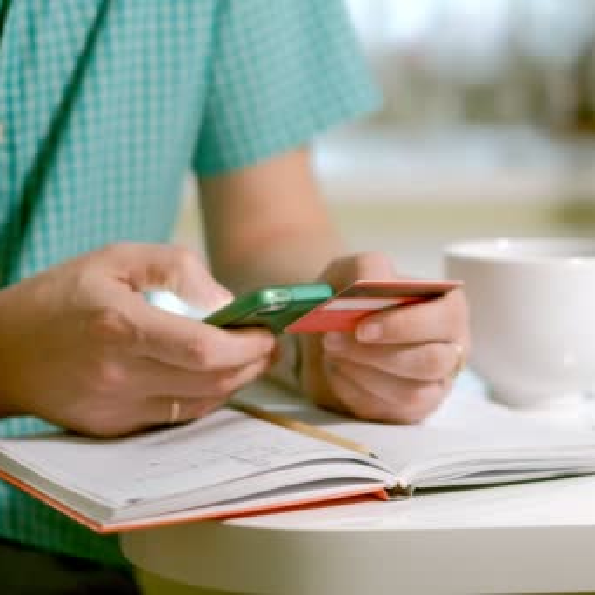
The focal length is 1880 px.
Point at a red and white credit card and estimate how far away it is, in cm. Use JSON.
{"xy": [367, 303], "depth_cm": 88.0}
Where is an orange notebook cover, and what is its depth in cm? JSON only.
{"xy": [185, 515], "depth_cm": 77.1}
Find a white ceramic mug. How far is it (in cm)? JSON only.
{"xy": [552, 312], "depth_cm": 98.2}
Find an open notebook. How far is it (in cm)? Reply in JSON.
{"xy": [287, 461], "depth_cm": 79.9}
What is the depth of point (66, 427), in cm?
90.1
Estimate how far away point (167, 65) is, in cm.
118.3
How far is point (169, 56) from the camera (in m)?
1.184
